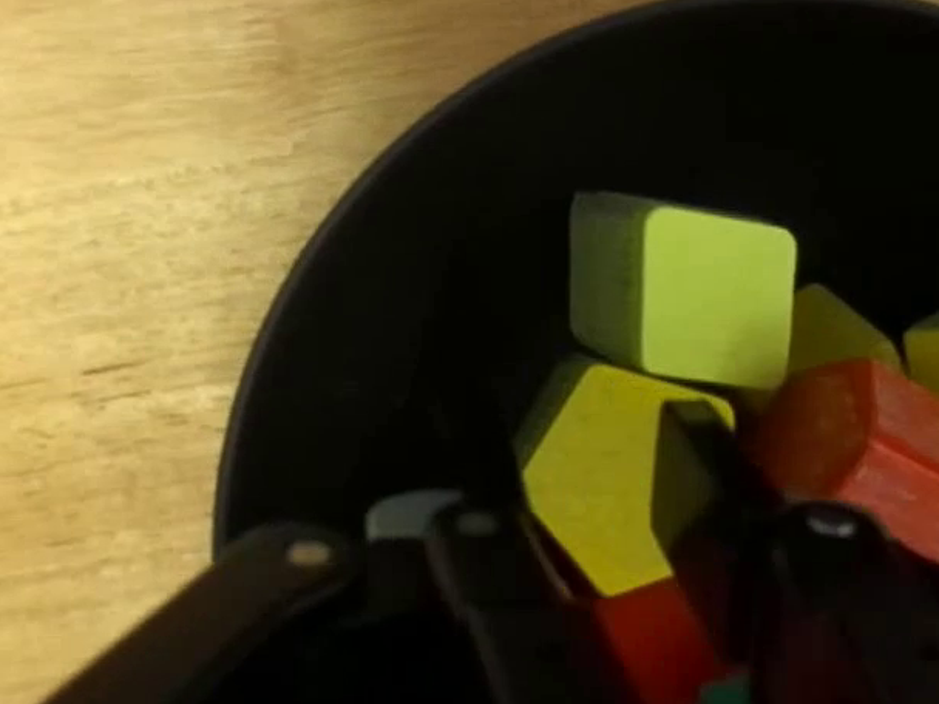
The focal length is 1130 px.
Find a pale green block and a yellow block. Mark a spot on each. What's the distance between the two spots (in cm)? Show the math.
Pale green block: at (683, 274), depth ≈ 18.8 cm
Yellow block: at (587, 436), depth ≈ 19.3 cm
Offset in the image plane ≈ 3.1 cm
Depth offset = 19.3 - 18.8 = 0.5 cm
Total distance = √(offset in the image plane² + depth offset²) = √(3.1² + 0.5²) = 3.1 cm
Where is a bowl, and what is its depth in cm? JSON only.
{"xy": [856, 116], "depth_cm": 19.2}
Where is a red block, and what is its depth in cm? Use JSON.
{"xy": [868, 443], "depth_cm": 17.4}
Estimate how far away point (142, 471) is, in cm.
23.8
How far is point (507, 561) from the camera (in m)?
0.118
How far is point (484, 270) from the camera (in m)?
0.221
